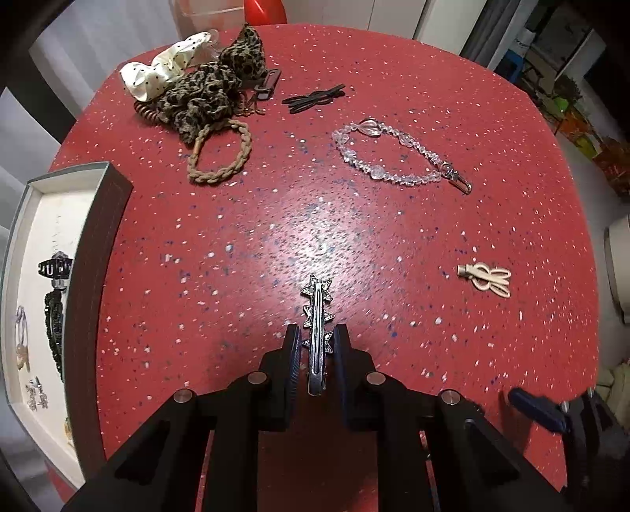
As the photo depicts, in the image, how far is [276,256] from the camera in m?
0.138

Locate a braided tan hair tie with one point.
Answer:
[219, 153]

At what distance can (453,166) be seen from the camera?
16.1cm

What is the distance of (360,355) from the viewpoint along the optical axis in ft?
0.295

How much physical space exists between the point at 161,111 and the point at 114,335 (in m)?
0.180

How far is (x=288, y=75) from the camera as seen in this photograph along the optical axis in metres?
0.177

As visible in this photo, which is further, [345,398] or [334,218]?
[334,218]

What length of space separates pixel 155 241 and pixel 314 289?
0.110m

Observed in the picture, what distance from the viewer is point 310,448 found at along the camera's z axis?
0.376 feet

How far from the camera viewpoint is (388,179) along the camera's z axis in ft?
0.492

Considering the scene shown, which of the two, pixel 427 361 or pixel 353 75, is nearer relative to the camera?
pixel 427 361

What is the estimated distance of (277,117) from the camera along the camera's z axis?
0.532ft

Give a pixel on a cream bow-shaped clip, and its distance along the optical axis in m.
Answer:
(486, 277), 0.139 m

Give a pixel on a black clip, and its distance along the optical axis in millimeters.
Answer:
(312, 98), 165 millimeters

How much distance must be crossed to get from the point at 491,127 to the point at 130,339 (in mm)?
381

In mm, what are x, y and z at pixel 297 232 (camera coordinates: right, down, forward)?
(-11, -22, 142)

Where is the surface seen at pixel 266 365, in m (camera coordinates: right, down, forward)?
(-0.019, 0.036, 0.084)

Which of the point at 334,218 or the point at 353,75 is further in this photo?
the point at 353,75

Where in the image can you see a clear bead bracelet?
(393, 158)

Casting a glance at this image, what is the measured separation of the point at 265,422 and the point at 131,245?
0.494 ft

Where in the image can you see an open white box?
[98, 236]

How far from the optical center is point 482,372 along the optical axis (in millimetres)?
128

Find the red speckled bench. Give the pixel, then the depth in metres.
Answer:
(275, 219), 0.143 metres
